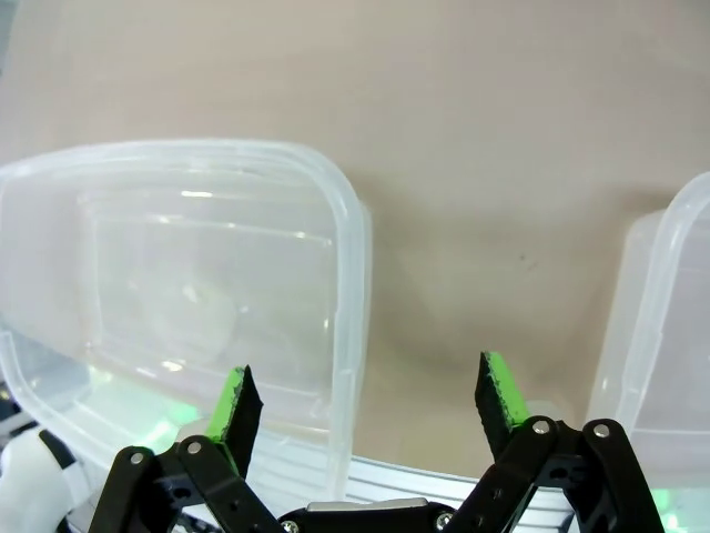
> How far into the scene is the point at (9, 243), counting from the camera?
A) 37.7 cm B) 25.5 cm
A
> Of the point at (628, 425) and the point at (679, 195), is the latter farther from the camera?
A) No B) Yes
A
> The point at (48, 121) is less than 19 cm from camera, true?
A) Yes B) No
B
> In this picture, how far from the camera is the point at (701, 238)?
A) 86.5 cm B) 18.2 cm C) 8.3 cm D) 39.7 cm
B
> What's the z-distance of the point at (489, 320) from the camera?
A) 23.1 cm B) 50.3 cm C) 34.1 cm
A
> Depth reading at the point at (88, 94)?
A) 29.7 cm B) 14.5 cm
A
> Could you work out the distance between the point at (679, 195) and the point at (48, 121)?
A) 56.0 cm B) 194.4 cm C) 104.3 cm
A
